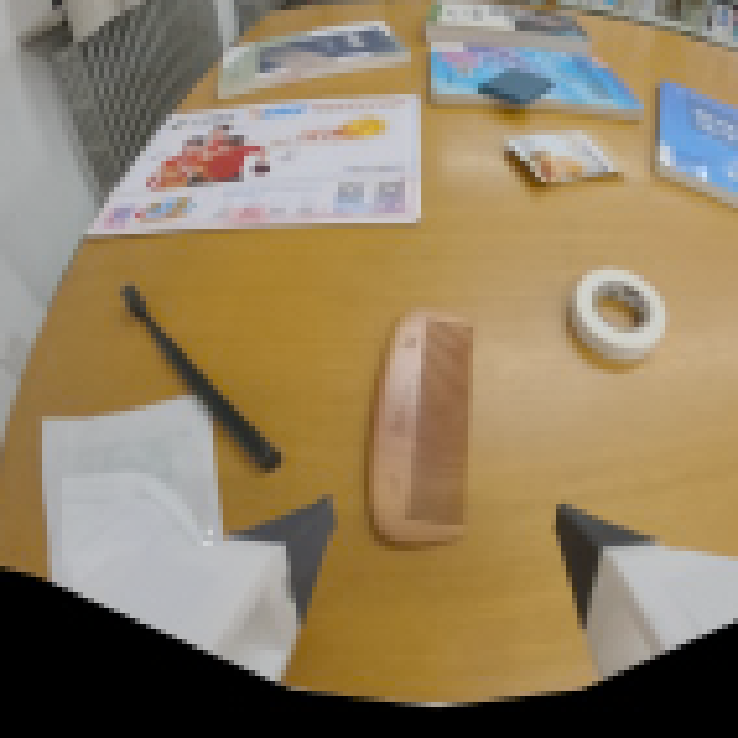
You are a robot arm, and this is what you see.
Q: Please report the distance between the lens and the small packet at (558,158).
A: ~34.9 cm
Q: Is there a black pen-like stick in this image? Answer yes or no.
A: yes
